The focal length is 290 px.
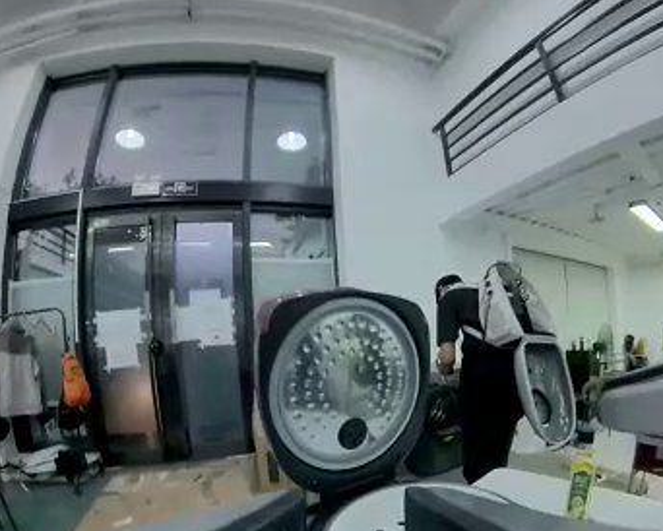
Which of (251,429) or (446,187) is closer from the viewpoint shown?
(251,429)

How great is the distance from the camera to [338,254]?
10.133 ft

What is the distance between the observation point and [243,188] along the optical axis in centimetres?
299.8

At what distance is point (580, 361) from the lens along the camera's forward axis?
10.465ft

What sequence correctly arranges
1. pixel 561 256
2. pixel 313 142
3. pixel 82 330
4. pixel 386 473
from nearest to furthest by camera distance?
pixel 386 473
pixel 82 330
pixel 313 142
pixel 561 256

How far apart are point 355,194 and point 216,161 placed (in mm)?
1479

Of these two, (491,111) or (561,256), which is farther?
(561,256)

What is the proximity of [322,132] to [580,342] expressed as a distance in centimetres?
466.6

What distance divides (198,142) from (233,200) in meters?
0.818

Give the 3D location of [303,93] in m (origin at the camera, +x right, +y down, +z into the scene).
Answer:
(-0.357, -2.144, 3.594)

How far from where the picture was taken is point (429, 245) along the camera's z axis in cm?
319.8

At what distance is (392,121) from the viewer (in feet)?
11.350

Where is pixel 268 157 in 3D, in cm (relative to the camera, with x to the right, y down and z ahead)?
(-67.5, -117.9, 322.4)

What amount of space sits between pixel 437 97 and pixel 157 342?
441.1 cm

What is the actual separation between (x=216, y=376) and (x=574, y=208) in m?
4.616

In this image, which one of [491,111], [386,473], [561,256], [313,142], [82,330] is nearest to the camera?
[386,473]

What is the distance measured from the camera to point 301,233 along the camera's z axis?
10.308 feet

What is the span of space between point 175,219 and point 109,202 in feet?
2.253

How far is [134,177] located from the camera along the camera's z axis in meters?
2.764

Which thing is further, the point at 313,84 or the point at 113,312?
the point at 313,84

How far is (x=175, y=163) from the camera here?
2917 mm

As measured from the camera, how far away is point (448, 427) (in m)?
1.945

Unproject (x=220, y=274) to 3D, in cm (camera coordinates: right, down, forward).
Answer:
(-107.1, 5.5, 278.6)
